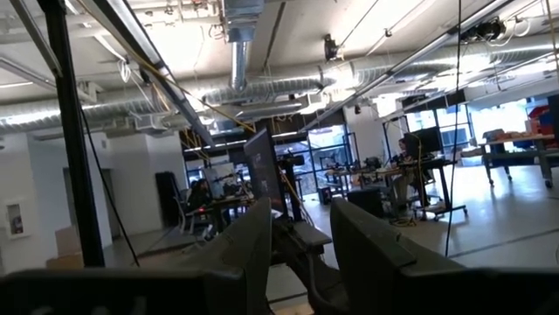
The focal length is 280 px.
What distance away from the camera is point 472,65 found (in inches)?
194.16

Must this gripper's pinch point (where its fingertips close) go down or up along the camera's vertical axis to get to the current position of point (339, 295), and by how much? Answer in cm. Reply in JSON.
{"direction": "down", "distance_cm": 18.5}

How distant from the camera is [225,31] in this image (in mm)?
2862

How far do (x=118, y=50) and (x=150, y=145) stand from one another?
2.550 meters

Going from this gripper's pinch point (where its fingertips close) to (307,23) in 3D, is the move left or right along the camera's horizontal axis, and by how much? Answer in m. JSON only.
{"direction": "right", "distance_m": 0.380}

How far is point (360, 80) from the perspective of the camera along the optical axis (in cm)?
493.6

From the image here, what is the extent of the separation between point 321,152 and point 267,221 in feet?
18.765

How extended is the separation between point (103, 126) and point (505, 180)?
7603mm

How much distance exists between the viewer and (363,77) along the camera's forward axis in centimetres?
487.4

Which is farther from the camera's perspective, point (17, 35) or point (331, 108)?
point (331, 108)

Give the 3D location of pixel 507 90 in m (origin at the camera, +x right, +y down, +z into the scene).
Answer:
(4.392, -1.316, 5.301)

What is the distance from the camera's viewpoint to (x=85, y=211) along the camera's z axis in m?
0.680

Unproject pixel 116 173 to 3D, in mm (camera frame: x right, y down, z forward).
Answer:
(-3184, 273, 5570)

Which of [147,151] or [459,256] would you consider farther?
[147,151]

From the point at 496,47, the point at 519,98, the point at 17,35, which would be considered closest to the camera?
the point at 17,35

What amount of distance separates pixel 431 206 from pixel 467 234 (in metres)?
1.118

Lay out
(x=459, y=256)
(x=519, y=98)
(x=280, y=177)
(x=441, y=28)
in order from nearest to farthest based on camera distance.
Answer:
(x=280, y=177) < (x=459, y=256) < (x=441, y=28) < (x=519, y=98)

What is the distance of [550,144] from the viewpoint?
15.090 ft

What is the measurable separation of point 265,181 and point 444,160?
13.607ft

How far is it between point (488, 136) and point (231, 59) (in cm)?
489.5

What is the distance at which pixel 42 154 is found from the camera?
478.5 centimetres

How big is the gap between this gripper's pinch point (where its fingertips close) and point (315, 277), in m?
0.391

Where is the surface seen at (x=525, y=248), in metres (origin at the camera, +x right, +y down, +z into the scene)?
(2.586, 0.916, 2.904)

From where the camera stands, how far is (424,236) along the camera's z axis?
147.55 inches

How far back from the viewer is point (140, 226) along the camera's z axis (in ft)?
17.993

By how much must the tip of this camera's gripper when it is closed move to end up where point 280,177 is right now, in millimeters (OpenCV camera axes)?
(5, 51, 1024)

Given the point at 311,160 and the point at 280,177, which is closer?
the point at 280,177
